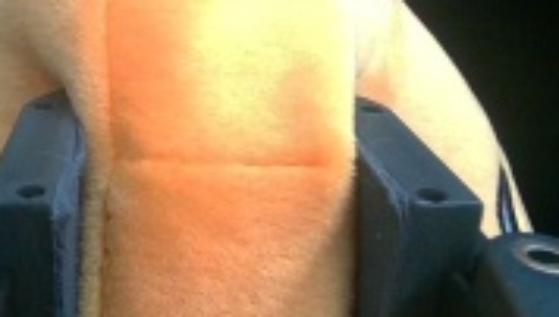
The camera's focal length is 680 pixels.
[INFO] distance from camera to the point at 174,26: 9 centimetres
[INFO] the point at 331,139 depth value: 9 centimetres
[INFO] distance from camera to the point at 262,20: 10 centimetres
[INFO] viewer distance to the point at 193,80: 9 centimetres
